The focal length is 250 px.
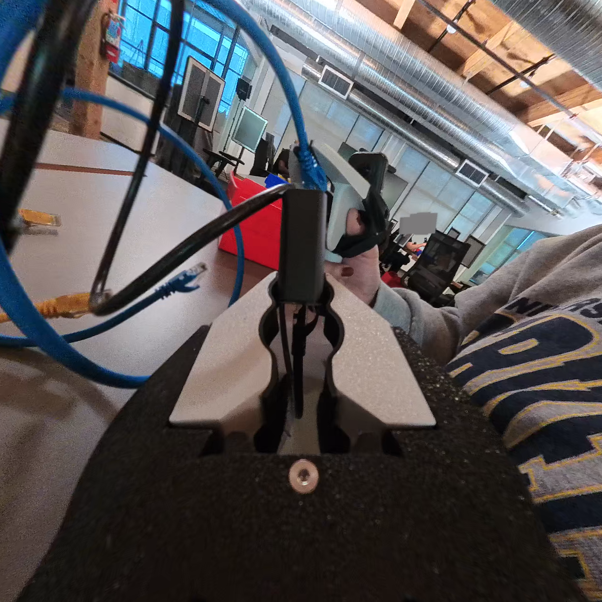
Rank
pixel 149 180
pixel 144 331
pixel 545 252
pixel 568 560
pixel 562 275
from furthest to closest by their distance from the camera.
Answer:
pixel 149 180, pixel 545 252, pixel 562 275, pixel 144 331, pixel 568 560

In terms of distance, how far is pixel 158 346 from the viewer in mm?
198

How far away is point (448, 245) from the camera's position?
2.581 metres

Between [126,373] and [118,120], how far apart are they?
483.5 centimetres

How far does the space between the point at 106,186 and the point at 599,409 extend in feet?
2.025

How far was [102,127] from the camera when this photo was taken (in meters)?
3.548

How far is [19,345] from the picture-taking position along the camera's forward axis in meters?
0.147

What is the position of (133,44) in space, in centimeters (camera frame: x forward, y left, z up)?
(415.1, 275.4, 422.3)

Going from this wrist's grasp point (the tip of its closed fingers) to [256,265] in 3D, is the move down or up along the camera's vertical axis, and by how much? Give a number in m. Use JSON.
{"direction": "up", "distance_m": 0.045}

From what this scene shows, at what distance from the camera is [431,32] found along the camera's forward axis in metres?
3.614

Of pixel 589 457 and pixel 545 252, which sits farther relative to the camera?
pixel 545 252

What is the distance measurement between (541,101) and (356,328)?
5.795 meters

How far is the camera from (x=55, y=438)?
0.405 ft

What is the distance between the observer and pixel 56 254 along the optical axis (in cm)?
22.7

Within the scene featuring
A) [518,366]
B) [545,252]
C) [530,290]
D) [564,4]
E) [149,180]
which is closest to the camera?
[518,366]

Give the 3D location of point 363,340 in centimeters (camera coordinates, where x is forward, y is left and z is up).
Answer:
(8.6, -2.1, -1.3)

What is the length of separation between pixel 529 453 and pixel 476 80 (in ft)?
19.124

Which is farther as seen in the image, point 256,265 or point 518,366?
point 256,265

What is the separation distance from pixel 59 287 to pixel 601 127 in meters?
5.552

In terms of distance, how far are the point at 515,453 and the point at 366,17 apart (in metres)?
5.156

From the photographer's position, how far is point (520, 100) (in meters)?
3.872

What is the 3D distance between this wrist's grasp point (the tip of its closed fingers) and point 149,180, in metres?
0.566

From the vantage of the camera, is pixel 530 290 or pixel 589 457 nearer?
pixel 589 457

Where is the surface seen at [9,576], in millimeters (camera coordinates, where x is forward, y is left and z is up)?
(87, 101, -95)

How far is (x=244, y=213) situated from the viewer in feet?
0.311

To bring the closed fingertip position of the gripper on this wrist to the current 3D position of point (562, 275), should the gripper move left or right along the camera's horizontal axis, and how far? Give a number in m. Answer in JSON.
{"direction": "right", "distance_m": 0.284}

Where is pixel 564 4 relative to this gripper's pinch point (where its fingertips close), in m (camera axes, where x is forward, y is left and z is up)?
(1.565, -1.788, 1.997)
